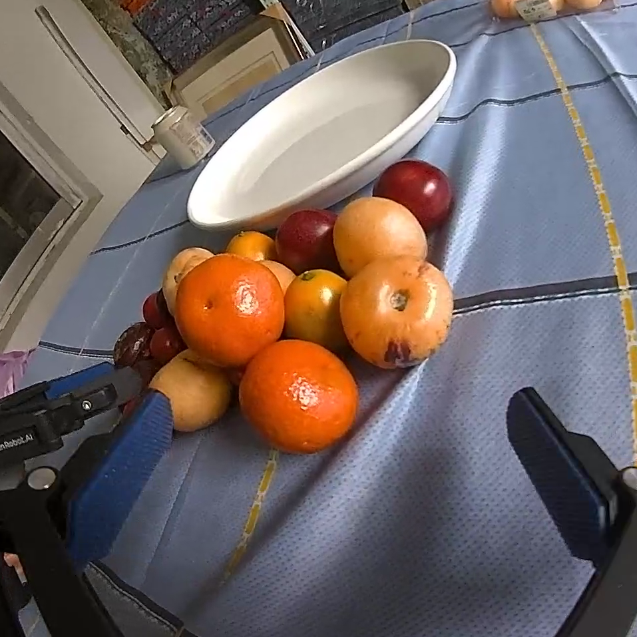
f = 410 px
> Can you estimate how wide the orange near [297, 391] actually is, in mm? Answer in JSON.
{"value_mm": 45}
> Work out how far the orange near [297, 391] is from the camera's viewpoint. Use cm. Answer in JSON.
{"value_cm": 14.2}
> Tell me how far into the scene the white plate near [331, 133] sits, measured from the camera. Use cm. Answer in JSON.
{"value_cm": 35.9}
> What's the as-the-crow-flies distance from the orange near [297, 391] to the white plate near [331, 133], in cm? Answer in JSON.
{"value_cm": 27.7}
